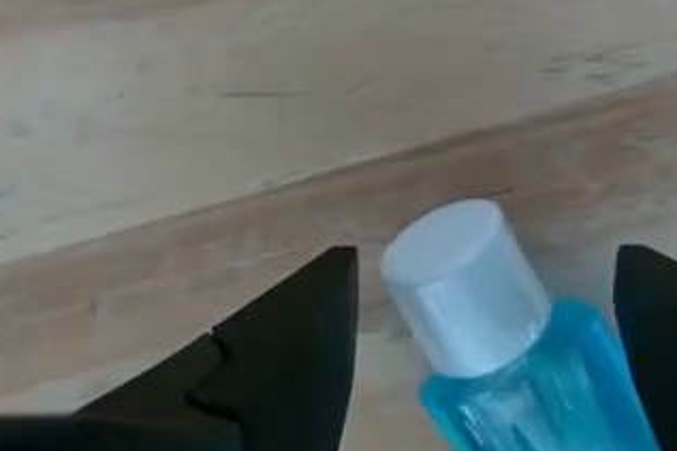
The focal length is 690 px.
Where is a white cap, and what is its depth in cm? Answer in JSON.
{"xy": [468, 291], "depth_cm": 11.6}
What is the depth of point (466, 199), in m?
0.126
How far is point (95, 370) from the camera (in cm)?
14.0
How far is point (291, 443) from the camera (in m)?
0.072
